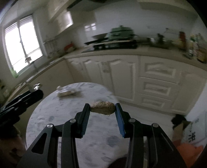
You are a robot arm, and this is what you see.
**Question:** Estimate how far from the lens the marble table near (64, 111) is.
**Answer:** 35.0 centimeters.

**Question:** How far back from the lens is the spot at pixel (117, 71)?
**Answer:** 85.2 centimeters.

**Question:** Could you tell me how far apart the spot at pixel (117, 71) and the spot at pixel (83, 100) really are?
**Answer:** 57.6 centimeters.

